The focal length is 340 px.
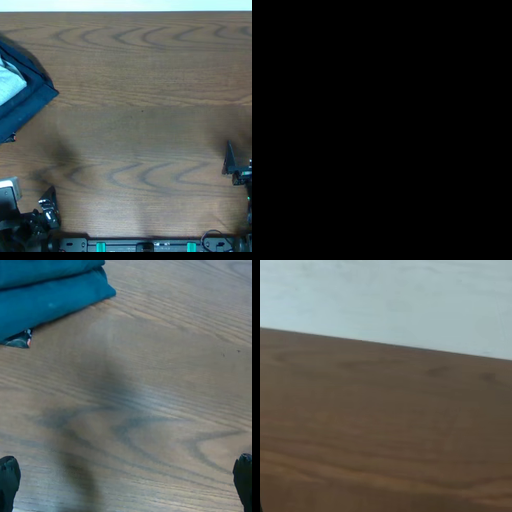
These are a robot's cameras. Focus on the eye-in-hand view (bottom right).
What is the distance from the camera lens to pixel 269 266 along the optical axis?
59.3cm

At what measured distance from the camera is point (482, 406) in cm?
45.9

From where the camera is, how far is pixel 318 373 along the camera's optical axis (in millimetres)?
516

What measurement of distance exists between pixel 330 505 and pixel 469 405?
24.1cm

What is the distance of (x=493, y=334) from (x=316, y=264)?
32.2cm

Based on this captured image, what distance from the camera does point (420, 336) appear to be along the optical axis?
606mm

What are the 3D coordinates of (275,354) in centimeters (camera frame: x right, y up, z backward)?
(-17.4, 5.0, -56.2)

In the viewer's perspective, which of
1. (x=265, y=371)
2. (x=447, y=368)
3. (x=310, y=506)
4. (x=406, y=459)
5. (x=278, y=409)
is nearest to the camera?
(x=310, y=506)

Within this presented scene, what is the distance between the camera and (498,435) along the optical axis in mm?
404

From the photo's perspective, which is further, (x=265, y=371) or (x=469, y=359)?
(x=469, y=359)

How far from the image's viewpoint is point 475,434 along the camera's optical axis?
404 millimetres

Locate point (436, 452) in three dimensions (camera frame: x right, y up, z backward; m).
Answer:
(0.057, -0.074, -0.374)

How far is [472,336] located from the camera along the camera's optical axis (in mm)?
589

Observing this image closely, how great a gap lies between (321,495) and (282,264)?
0.422 metres

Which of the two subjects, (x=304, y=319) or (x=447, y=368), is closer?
(x=447, y=368)

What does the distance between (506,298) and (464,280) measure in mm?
76

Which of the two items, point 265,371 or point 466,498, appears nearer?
point 466,498

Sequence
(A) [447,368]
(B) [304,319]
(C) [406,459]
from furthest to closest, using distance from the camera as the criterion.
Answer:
(B) [304,319], (A) [447,368], (C) [406,459]

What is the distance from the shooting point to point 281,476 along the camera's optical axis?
1.089 feet

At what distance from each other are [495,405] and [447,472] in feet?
0.526

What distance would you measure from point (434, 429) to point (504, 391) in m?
0.156

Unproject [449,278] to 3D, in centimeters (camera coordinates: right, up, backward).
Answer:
(10.5, 17.7, -55.0)

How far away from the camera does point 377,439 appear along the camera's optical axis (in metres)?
0.388
